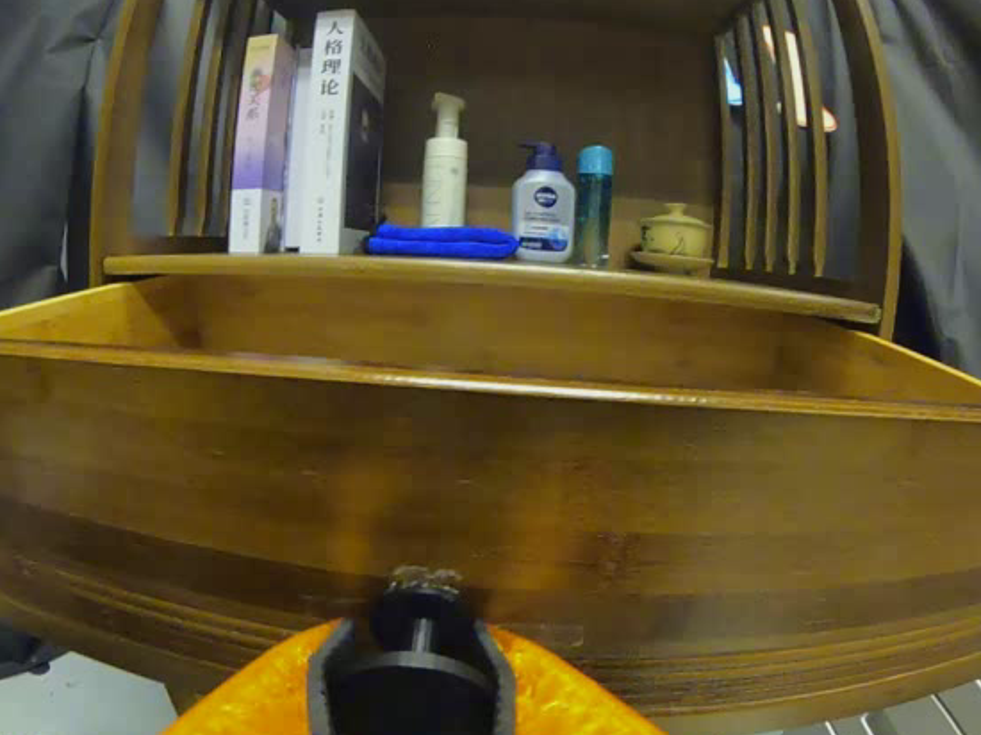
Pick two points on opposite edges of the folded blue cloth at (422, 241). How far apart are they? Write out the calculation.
Actual size ≈ 13.3 cm
Edges: (368, 240), (518, 245)
Size in pixels = √((518 − 368)² + (245 − 240)²) = 150 px
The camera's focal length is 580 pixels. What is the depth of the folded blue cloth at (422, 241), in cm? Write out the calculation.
Distance from the camera = focal length × actual size / size in pixels = 580 × 13.3 / 150 = 51.4 cm
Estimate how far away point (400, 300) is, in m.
0.406
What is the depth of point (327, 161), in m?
0.454
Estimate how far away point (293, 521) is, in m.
0.151
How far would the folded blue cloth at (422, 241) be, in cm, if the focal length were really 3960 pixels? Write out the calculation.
Distance from the camera = focal length × actual size / size in pixels = 3960 × 13.3 / 150 = 351.1 cm
